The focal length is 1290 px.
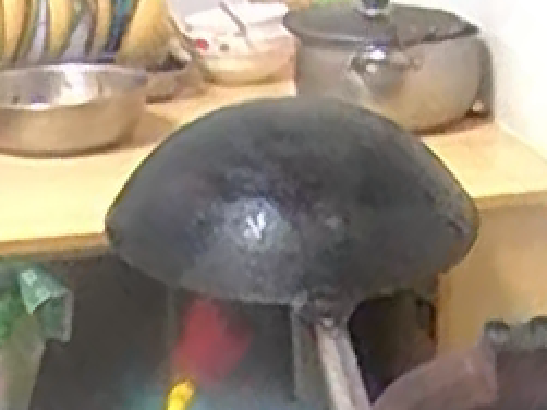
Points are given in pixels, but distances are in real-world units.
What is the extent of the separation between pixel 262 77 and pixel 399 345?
42.7 centimetres

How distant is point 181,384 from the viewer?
47.60 inches

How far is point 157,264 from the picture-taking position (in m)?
1.143

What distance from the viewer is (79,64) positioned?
151.0 cm

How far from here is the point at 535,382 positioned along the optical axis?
92.2cm

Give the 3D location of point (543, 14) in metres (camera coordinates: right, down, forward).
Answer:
(0.273, -0.193, 1.297)

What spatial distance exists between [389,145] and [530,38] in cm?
25.9

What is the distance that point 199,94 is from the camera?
5.370 ft

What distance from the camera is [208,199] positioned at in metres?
1.112

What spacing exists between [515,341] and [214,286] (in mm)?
290

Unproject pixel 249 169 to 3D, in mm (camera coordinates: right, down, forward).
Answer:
(-20, -31, 1108)

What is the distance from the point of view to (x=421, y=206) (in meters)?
1.133

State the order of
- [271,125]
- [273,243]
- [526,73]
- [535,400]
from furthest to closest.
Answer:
[526,73] > [271,125] > [273,243] > [535,400]

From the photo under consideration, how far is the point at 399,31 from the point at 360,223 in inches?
11.90

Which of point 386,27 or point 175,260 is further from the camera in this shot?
point 386,27

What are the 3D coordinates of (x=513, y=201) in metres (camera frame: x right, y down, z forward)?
(0.253, -0.003, 1.351)

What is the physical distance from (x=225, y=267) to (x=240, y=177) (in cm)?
7.7

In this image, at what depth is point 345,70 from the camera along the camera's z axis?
4.403ft

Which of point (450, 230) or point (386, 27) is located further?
point (386, 27)

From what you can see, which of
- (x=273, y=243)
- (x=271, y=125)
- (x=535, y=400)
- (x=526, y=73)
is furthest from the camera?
(x=526, y=73)

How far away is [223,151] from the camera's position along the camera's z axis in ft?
3.651

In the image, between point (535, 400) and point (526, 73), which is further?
point (526, 73)

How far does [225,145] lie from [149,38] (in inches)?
21.54
